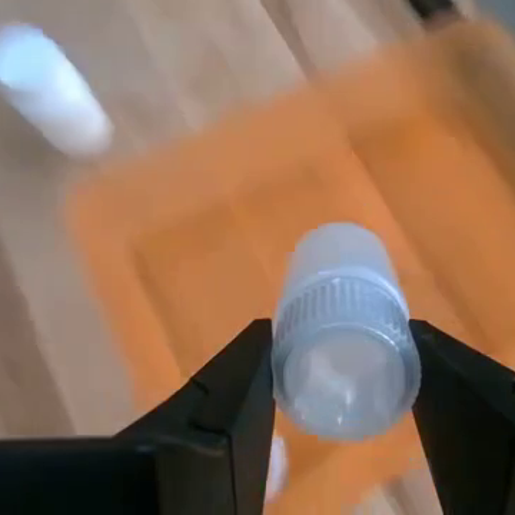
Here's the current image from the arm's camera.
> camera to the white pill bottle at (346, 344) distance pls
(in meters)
That's 0.095 m.
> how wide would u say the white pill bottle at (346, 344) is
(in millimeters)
roughly 29 mm
